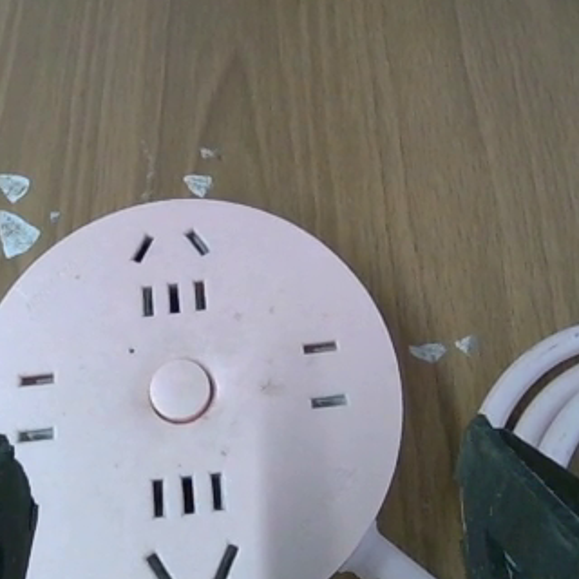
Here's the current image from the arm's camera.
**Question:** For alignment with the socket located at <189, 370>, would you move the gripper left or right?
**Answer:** Left

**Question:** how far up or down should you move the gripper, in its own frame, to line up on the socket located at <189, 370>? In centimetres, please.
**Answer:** 2.8 cm down

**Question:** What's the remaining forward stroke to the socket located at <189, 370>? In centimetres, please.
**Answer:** 5.9 cm

